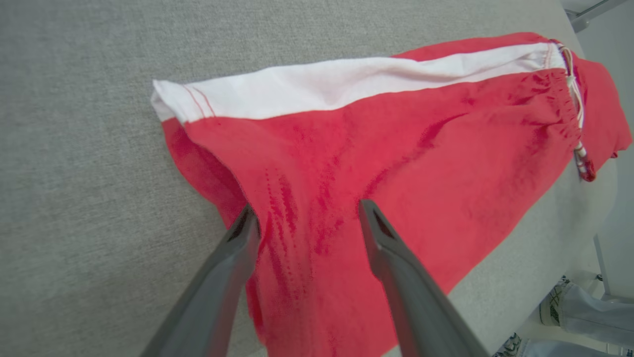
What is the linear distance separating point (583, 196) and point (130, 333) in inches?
20.12

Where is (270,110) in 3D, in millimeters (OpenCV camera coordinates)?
(-24, -33, 131)

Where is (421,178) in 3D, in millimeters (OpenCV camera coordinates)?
(71, 4, 164)

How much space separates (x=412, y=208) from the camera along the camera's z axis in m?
0.16

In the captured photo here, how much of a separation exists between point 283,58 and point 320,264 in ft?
0.42

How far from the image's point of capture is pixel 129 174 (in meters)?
0.12

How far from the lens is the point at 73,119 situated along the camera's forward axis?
4.34 inches

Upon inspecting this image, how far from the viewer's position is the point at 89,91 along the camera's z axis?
11.5cm

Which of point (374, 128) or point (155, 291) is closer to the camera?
point (155, 291)

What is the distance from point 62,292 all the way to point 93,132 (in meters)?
0.07

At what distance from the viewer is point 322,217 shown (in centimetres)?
13.9

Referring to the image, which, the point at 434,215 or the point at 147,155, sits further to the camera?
the point at 434,215

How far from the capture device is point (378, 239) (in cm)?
8.0

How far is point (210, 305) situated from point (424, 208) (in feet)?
0.47

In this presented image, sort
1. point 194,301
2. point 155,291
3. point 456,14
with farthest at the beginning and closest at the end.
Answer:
point 456,14
point 155,291
point 194,301

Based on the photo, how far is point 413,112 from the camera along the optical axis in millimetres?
171

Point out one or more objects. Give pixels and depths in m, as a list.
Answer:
- red shorts (421, 149): 0.171 m

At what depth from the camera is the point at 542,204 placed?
264mm
